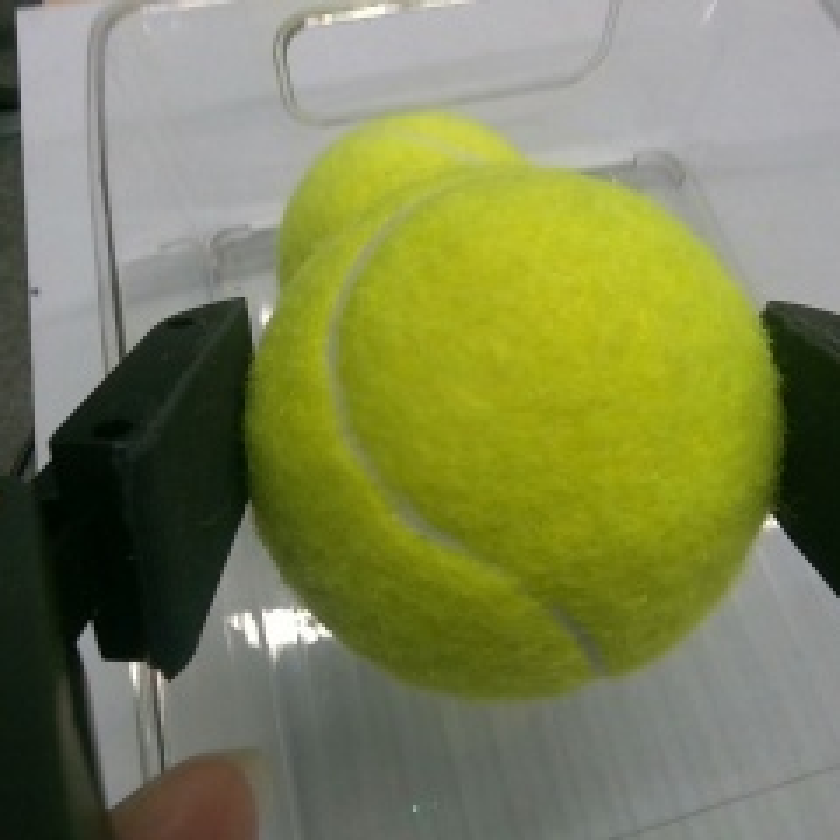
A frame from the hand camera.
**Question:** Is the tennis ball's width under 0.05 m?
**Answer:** no

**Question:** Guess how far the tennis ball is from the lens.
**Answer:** The camera is 0.084 m from the tennis ball.

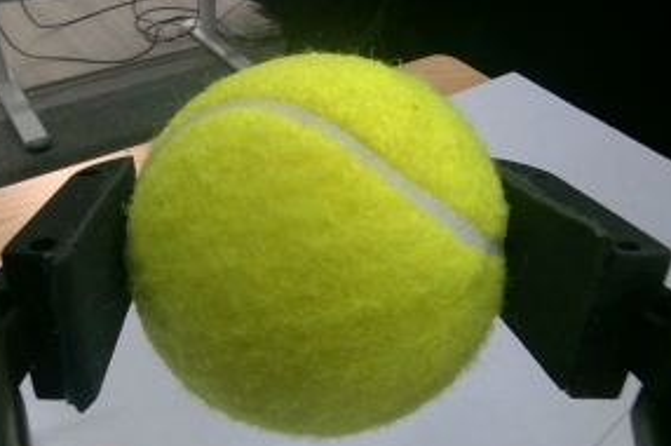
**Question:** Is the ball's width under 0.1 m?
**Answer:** yes

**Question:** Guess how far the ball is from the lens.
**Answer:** The camera is 0.078 m from the ball.

